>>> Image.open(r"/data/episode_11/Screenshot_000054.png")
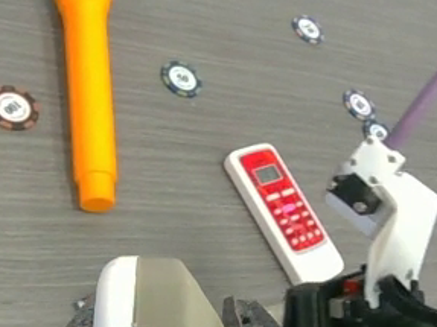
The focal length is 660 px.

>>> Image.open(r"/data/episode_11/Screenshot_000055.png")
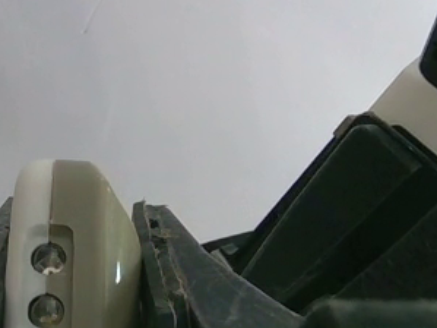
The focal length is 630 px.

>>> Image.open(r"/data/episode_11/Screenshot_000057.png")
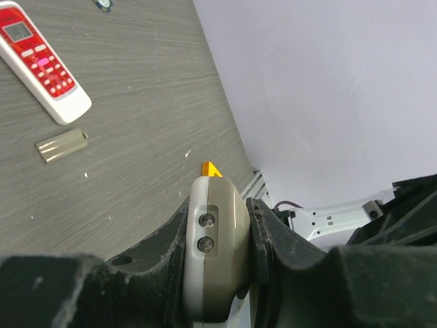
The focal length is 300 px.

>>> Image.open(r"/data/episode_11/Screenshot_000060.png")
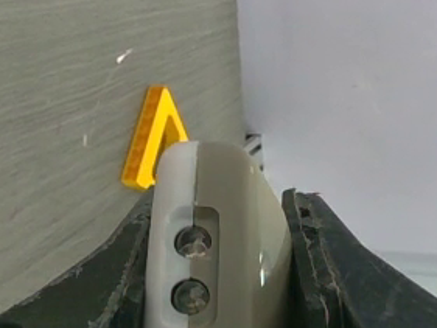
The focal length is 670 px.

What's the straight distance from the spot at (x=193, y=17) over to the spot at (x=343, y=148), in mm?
280
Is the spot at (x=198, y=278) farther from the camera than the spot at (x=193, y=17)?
No
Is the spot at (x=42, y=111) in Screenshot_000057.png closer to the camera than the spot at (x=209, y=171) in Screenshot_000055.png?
Yes
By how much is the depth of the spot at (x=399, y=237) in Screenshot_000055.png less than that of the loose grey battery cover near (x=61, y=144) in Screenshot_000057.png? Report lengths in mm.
137
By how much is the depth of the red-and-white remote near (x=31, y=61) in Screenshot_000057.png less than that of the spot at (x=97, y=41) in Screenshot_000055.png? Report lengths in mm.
397
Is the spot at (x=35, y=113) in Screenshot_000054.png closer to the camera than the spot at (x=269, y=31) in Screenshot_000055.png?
Yes
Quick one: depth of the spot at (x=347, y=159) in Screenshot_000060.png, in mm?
859
